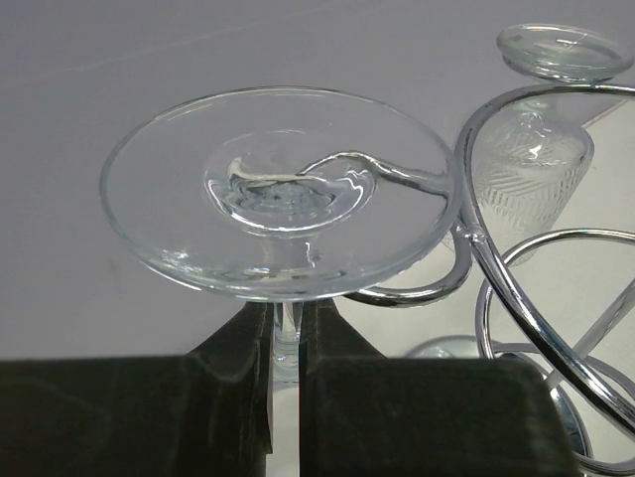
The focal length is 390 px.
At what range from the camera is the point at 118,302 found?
0.25m

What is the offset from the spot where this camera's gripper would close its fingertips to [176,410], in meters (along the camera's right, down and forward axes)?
(-0.006, -0.005, -0.117)

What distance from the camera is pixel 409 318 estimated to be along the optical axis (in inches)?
13.82

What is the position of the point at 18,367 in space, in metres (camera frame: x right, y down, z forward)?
(-0.026, 0.011, 0.033)

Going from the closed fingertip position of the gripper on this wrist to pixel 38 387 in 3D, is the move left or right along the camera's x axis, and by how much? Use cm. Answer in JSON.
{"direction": "left", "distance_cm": 1.7}

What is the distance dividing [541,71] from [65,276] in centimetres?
26.1

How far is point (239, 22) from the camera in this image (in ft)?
0.66

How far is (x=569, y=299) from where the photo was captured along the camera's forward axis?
1.187 feet

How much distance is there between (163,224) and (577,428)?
311 mm

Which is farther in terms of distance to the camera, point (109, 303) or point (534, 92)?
point (109, 303)

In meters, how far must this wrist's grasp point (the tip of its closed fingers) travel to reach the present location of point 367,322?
0.21

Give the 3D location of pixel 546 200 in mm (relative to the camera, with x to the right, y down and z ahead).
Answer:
(117, -22, 199)

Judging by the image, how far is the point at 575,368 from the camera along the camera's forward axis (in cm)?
8.2

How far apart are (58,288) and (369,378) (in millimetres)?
240

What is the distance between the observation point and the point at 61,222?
0.20m

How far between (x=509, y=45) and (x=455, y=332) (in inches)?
9.37

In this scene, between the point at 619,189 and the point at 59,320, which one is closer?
the point at 59,320

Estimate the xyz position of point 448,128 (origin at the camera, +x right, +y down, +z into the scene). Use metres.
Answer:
(0.121, -0.107, 0.362)

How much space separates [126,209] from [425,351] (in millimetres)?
265

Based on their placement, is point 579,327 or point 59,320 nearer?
point 59,320

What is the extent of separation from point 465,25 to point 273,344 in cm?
30.9

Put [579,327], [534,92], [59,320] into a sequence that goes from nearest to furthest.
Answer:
[534,92] < [59,320] < [579,327]

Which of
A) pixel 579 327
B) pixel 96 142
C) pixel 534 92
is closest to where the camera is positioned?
pixel 534 92

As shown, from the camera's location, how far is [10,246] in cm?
19.1

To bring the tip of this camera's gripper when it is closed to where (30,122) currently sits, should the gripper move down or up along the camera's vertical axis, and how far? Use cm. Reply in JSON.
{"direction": "up", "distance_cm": 7.2}

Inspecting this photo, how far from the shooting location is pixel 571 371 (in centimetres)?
8.3

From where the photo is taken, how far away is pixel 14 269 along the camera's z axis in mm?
198
